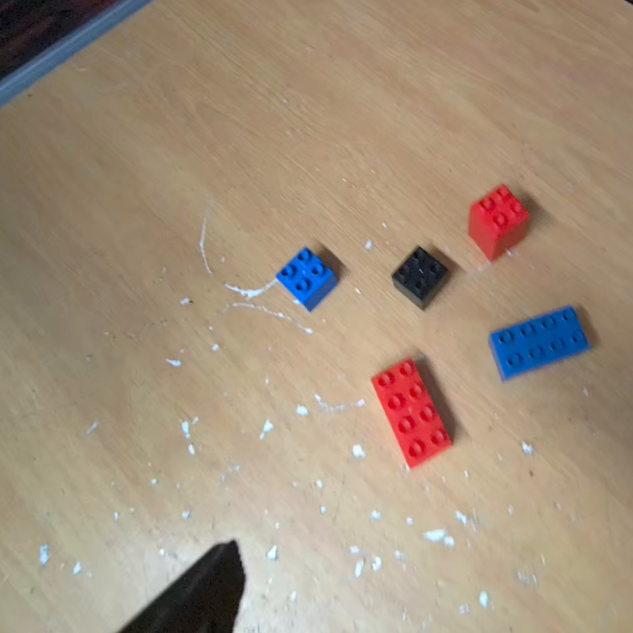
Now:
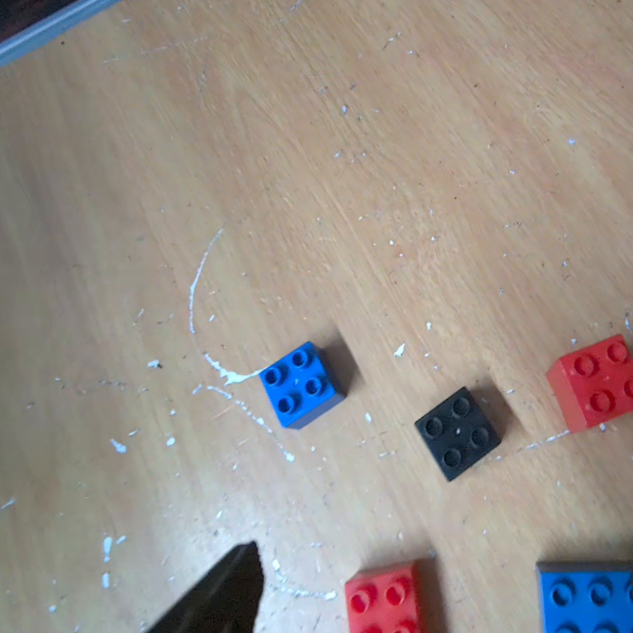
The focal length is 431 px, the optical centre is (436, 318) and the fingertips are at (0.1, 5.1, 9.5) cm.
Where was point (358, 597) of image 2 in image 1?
[382, 379]
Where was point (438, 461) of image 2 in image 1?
[412, 296]
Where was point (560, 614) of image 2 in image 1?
[507, 349]
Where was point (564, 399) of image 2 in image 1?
[481, 238]
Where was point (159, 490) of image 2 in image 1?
[216, 380]
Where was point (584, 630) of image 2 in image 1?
[523, 353]
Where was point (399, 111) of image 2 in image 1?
[327, 95]
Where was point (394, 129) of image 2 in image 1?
[326, 108]
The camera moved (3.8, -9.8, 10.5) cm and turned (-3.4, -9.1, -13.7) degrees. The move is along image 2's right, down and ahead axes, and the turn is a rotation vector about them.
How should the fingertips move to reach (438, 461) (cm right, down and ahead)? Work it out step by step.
Match in image 1: (412, 296)
Lens distortion: small
With the camera's turn undone = (412, 296) rotated by (3.4, 9.1, 13.7) degrees = (489, 273)
Disparity in y = 273 - 461 = -188 px
Pixels from centre = 273 - 318 = -45 px
Depth = (focal length × move down - pixels from centre × move ahead) / disparity = (431 × (-9.8) - (-45) × 10.5) / (-188) = (-4223.8 - (-472.5)) / (-188) = -3751.3 / (-188) = 20.0 cm
Right of the camera ≈ 0.1 cm
Down from the camera ≈ 6.2 cm
From the fingertips = (right, down, depth) - fingertips = (0.1, 6.2, 20.0) - (0.1, 5.1, 9.5) = (0.0, 1.1, 10.5) cm
Would closing now pinch that exact spot? no
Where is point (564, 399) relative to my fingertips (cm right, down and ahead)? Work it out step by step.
Match in image 1: (481, 238)
Lens distortion: small, but non-square pixels can throw off triangulation
Depth by eye ≈ 20.9 cm
Right of the camera ≈ 6.2 cm
Down from the camera ≈ 3.7 cm
From the fingertips = (right, down, depth) - fingertips = (6.2, 3.7, 20.9) - (0.1, 5.1, 9.5) = (6.1, -1.4, 11.4) cm
Would closing now pinch that exact spot? no
